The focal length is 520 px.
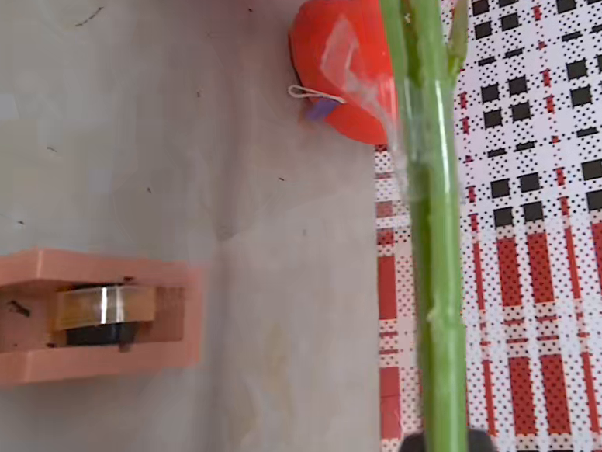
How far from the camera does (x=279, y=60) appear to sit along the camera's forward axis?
1.520 ft

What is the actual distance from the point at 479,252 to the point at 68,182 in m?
0.392

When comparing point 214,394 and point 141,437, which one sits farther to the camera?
point 214,394

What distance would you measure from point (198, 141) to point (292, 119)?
11.7 cm

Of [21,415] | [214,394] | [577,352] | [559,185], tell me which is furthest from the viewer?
[559,185]

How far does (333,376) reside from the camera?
0.470m

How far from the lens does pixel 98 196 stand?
31.3cm

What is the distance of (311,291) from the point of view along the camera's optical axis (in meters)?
0.459

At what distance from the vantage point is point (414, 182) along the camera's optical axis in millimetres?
80

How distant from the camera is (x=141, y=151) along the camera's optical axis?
33.7cm

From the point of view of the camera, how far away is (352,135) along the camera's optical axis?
466mm

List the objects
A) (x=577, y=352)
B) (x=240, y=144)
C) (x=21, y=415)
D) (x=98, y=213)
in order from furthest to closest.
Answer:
1. (x=577, y=352)
2. (x=240, y=144)
3. (x=98, y=213)
4. (x=21, y=415)

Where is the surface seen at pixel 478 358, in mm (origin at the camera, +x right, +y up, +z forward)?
(184, -128, 522)

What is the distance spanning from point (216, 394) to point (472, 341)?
0.283m

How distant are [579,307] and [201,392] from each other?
1.129 ft

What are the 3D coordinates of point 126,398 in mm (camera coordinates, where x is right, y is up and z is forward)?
(-84, -82, 314)

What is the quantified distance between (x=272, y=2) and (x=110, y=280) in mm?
303

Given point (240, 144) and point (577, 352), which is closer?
point (240, 144)

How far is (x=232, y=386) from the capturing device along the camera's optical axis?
1.225ft

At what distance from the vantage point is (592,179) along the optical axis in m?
0.478

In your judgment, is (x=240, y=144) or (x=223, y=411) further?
(x=240, y=144)

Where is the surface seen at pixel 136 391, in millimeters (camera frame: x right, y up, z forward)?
(-81, -80, 318)

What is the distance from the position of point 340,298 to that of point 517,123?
0.874 feet
